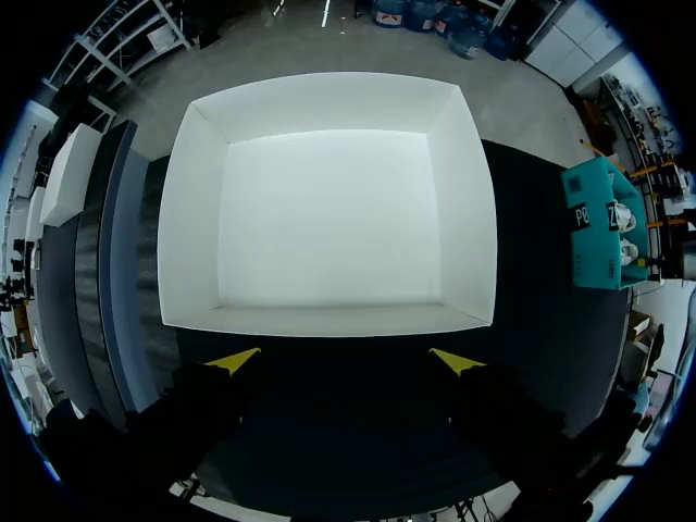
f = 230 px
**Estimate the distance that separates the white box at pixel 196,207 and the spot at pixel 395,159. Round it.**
32 centimeters.

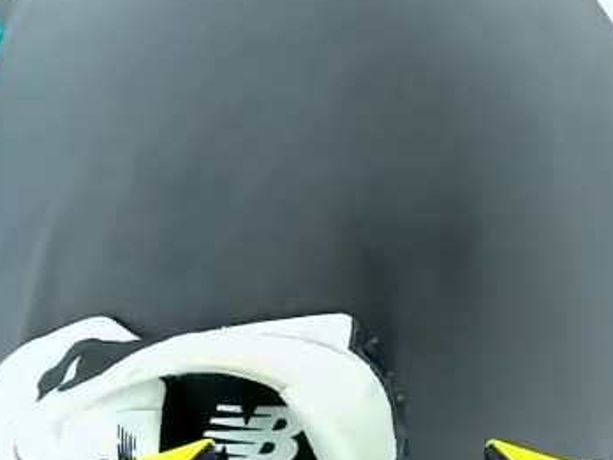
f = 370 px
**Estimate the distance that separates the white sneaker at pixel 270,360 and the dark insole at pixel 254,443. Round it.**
7 centimeters.

